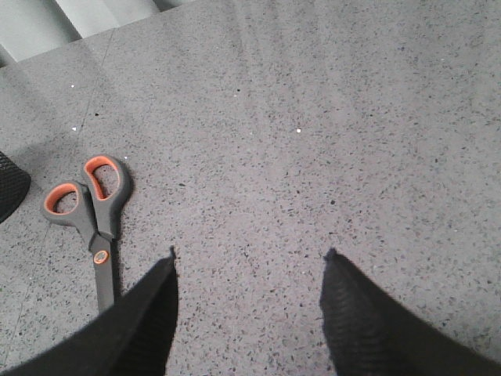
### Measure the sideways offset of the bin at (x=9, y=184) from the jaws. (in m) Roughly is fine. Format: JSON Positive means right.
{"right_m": -0.23}

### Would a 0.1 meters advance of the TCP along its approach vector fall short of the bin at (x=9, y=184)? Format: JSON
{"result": true}

